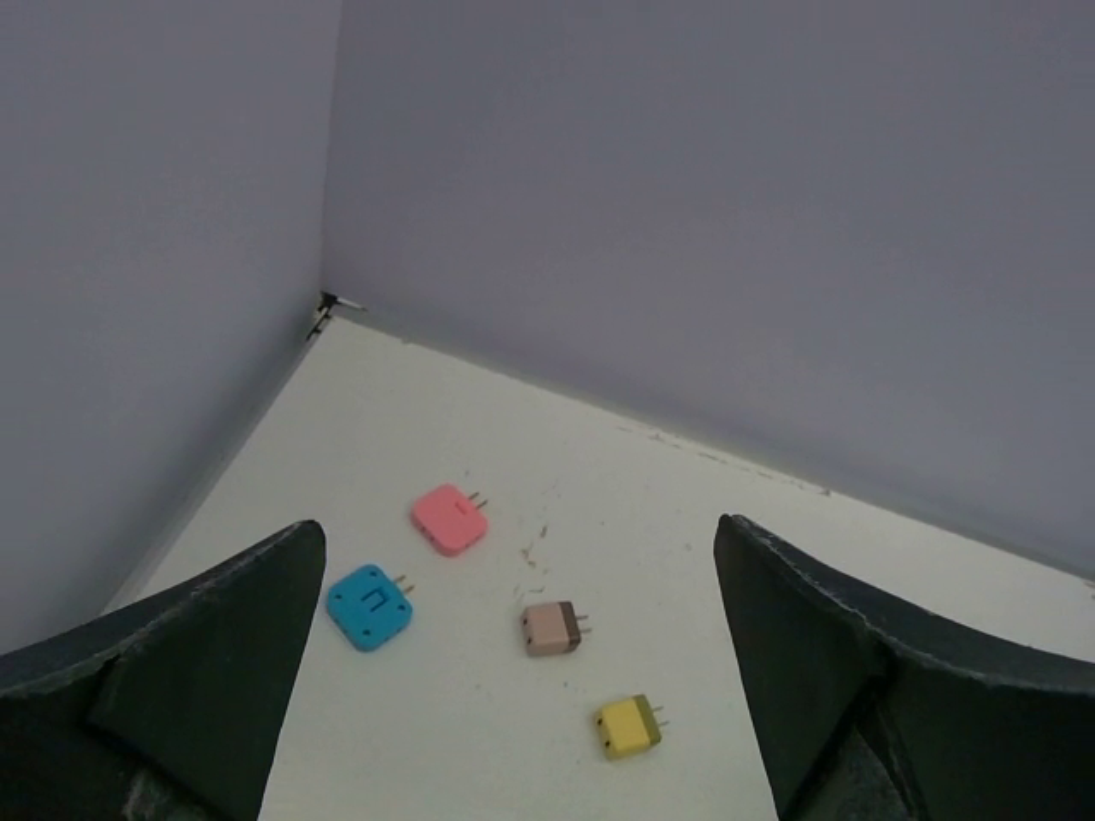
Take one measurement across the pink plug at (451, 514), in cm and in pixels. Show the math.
True size ~ 6.5 cm
Edges: (432, 491), (474, 541)
Apparent size = sqrt((474 - 432)**2 + (541 - 491)**2) = 65 px
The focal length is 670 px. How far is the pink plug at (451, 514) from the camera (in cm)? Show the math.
Depth = focal length * true size / apparent size = 670 * 6.5 / 65 = 67.0 cm
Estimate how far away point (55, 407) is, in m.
0.418
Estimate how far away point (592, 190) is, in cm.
67.5
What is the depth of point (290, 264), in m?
0.714
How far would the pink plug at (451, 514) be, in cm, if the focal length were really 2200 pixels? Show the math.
Depth = focal length * true size / apparent size = 2200 * 6.5 / 65 = 220.0 cm
